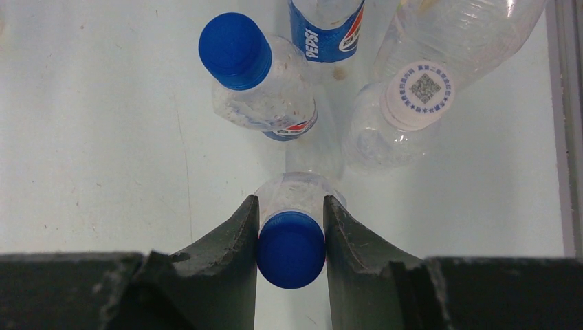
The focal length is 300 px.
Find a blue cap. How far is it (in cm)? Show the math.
Location: (234, 46)
Edges: (208, 23), (263, 78)
Size in the image = √((263 − 208)² + (78 − 23)²) = 78 px
Physical size ≈ 3.3 cm
Distance = focal length × physical size ÷ size in the image = 300 × 3.3 ÷ 78 = 12.7 cm
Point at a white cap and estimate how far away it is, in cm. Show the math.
Location: (418, 96)
Edges: (395, 76), (440, 117)
Size in the image = √((440 − 395)² + (117 − 76)²) = 61 px
Physical size ≈ 2.9 cm
Distance = focal length × physical size ÷ size in the image = 300 × 2.9 ÷ 61 = 14.3 cm
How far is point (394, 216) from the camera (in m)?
0.34
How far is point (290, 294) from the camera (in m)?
0.35
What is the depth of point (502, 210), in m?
0.33
